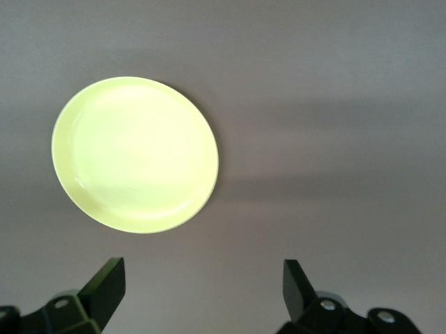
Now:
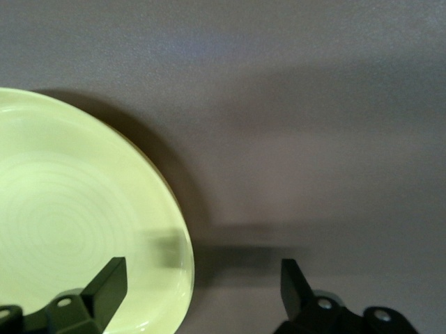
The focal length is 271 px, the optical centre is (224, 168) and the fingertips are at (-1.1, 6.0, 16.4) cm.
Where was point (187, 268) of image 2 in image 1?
[212, 181]
